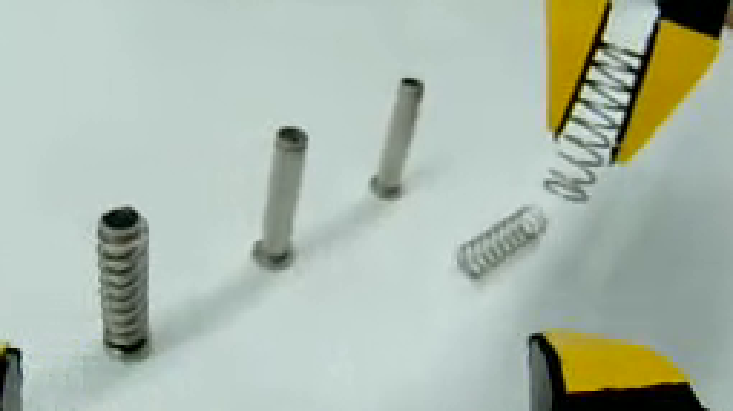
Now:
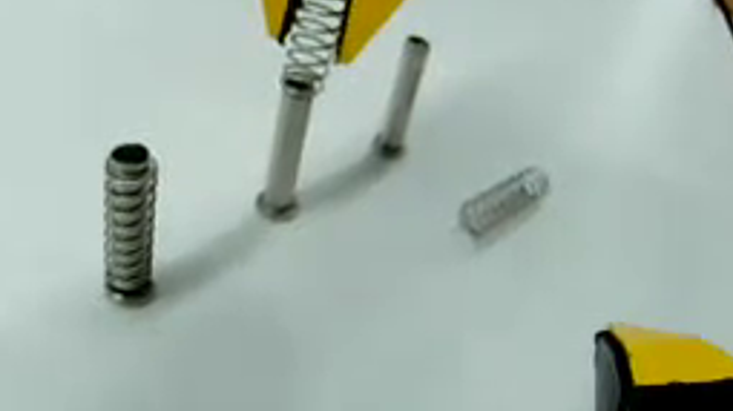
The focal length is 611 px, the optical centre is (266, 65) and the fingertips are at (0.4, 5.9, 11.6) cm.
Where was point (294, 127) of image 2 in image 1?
[288, 177]
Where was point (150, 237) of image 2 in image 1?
[145, 296]
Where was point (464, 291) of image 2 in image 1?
[463, 333]
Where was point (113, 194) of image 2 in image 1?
[106, 257]
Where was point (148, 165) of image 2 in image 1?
[138, 227]
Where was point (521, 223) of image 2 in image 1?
[521, 263]
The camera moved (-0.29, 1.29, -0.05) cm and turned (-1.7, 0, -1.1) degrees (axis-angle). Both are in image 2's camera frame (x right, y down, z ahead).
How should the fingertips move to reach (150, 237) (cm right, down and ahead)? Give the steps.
Match in image 1: (145, 296)
Lens distortion: too large to triangulate
Depth by eye ≈ 18.3 cm
Right of the camera ≈ -3.6 cm
Down from the camera ≈ 5.3 cm
Offset = (right, down, depth) - fingertips = (-3.6, 5.3, 18.3) - (0.4, 5.9, 11.6) = (-4.0, -0.6, 6.7) cm
Between the fingers? no
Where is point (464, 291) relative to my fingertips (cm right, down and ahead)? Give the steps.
Match in image 1: (463, 333)
Lens distortion: too large to triangulate
Depth by eye ≈ 21.4 cm
Right of the camera ≈ 7.6 cm
Down from the camera ≈ 8.6 cm
Offset = (right, down, depth) - fingertips = (7.6, 8.6, 21.4) - (0.4, 5.9, 11.6) = (7.2, 2.7, 9.8) cm
Between the fingers? no
